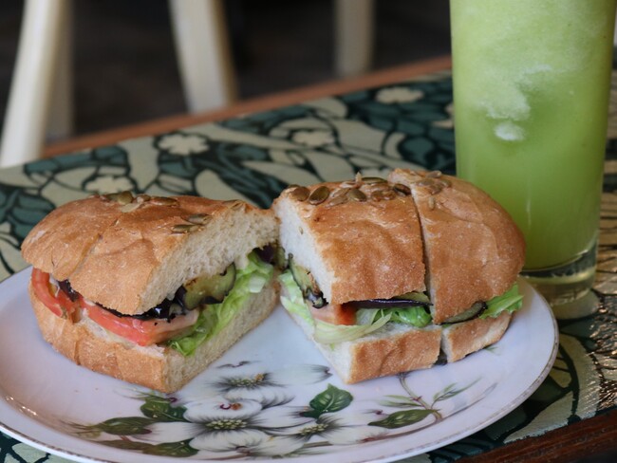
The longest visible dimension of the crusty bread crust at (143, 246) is 111 mm.
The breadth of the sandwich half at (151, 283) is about 107 mm.
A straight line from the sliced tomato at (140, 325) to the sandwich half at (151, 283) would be 21 mm long.
